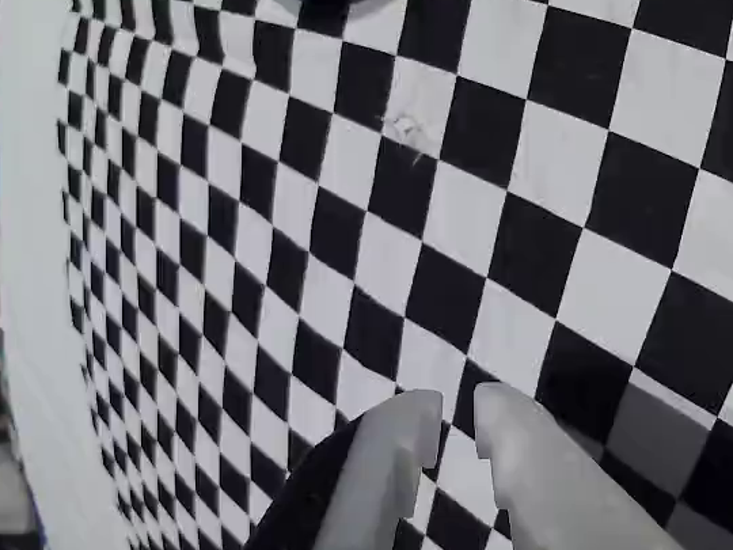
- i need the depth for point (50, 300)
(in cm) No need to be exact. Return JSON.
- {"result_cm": 45}
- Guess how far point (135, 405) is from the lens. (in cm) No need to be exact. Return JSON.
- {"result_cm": 35}
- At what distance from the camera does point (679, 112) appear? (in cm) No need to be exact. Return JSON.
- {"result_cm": 12}
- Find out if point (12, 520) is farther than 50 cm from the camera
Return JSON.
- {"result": true}
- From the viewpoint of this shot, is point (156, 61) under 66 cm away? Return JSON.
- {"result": true}
